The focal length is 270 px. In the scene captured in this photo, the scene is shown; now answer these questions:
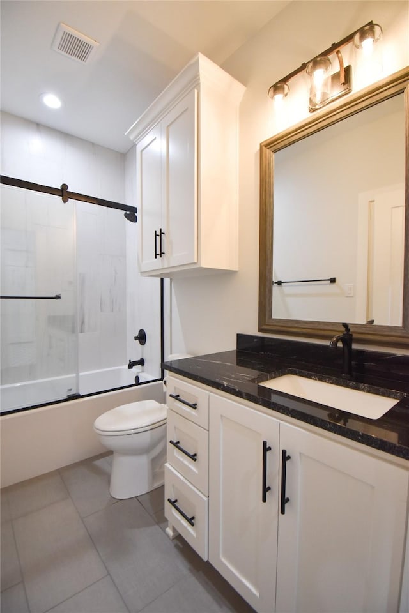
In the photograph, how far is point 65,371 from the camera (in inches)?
95.5

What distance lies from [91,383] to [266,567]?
2.20 meters

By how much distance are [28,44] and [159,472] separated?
9.09 feet

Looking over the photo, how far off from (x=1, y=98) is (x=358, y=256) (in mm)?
2781

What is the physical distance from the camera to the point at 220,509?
1.04 meters

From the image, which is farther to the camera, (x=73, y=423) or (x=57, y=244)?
(x=57, y=244)

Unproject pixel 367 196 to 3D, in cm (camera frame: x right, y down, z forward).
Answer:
(68, -45, 113)

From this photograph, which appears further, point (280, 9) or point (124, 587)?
point (280, 9)

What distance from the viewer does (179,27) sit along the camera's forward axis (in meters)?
1.52

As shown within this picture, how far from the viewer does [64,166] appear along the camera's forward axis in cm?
256

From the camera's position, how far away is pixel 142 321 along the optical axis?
2.71m

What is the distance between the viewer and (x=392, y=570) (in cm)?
60

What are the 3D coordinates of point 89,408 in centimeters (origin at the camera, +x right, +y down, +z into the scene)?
(-87, 78, 208)

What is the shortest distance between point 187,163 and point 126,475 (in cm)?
186

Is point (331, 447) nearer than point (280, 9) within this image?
Yes

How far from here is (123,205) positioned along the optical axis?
103 inches

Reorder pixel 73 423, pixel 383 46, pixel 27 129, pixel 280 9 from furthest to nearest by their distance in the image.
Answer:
1. pixel 27 129
2. pixel 73 423
3. pixel 280 9
4. pixel 383 46

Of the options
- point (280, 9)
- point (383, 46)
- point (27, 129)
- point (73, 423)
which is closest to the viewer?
point (383, 46)

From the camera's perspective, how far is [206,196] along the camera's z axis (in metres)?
1.46

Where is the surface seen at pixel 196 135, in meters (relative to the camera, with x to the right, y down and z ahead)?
(-0.04, -0.90, 1.43)

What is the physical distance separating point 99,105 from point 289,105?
1.59 m

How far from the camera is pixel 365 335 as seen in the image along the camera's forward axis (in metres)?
1.13

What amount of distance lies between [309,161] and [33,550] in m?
2.28
